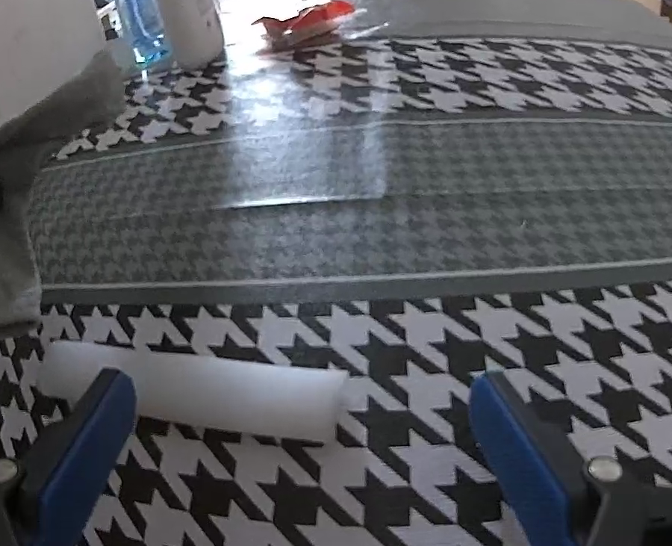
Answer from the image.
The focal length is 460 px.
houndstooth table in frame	true
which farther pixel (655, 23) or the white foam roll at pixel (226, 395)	pixel (655, 23)
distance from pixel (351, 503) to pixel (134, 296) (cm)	11.4
